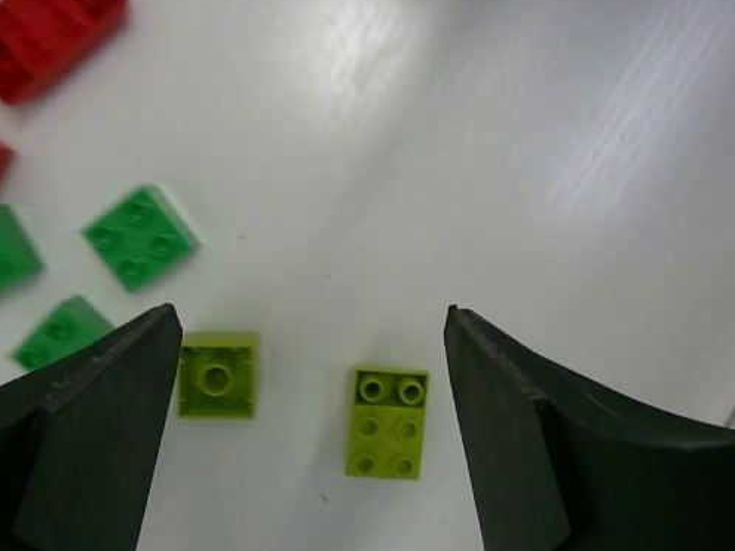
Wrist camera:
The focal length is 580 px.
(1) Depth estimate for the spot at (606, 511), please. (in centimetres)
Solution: Approx. 6.7 cm
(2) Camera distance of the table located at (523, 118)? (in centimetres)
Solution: Approx. 24.7 cm
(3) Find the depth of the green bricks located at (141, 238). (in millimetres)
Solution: Approx. 225 mm
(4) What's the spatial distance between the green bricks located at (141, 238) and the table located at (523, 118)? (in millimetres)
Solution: Approx. 165 mm
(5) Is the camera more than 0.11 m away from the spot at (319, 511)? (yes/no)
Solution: Yes
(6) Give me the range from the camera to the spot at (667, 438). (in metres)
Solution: Approx. 0.069 m
